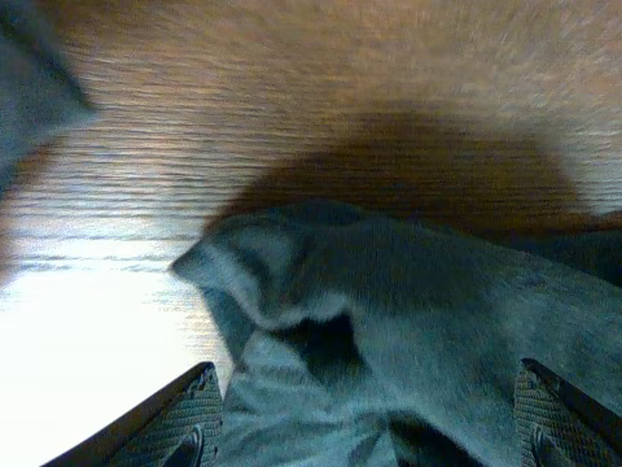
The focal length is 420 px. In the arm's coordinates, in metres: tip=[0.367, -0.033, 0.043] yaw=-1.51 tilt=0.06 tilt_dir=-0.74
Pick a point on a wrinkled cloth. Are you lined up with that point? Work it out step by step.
Wrinkled cloth: at (385, 313)
Where the gripper would land: (362, 269)
Gap right in the image: about 0.005 m
Gap up in the image: about 0.012 m (measured in the arm's xy plane; from this camera angle, the point appears below the landing spot)
Image right, in the arm's axes = (cos(yaw), sin(yaw)) = (cos(-1.51), sin(-1.51)) = (0.061, -0.998)
Image up, in the arm's axes = (-sin(yaw), cos(yaw)) = (0.998, 0.061)
Move = gap right * image right + gap up * image up = 0.005 * (0.061, -0.998) + 0.012 * (0.998, 0.061) = (0.012, -0.004) m
Goal = tip + move = (0.367, -0.033) + (0.012, -0.004) = (0.379, -0.037) m
Distance to move = sqrt(0.012^2 + (-0.004)^2) = 0.013 m
Lined up (within 0.02 m)? 0.013 < 0.02, so yes
